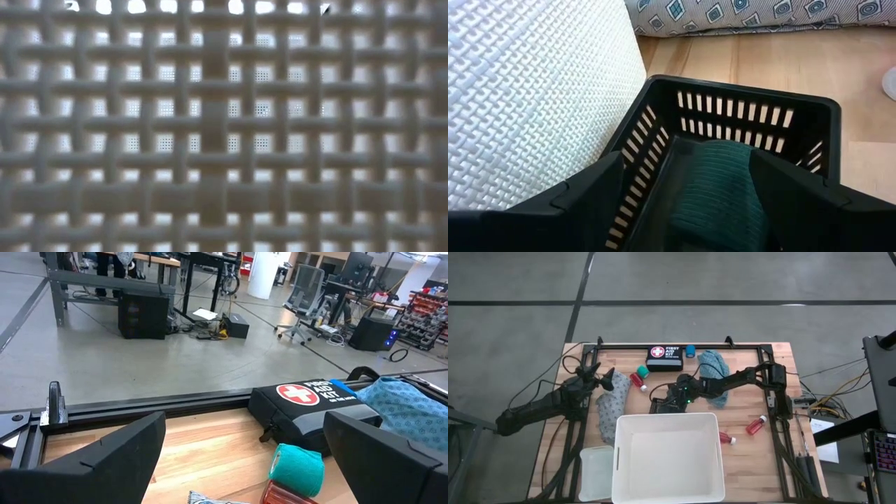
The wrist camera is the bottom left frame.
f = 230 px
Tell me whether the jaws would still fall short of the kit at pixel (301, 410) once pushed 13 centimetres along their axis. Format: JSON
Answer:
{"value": true}
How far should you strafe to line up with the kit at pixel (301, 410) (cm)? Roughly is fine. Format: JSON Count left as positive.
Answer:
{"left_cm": -9}
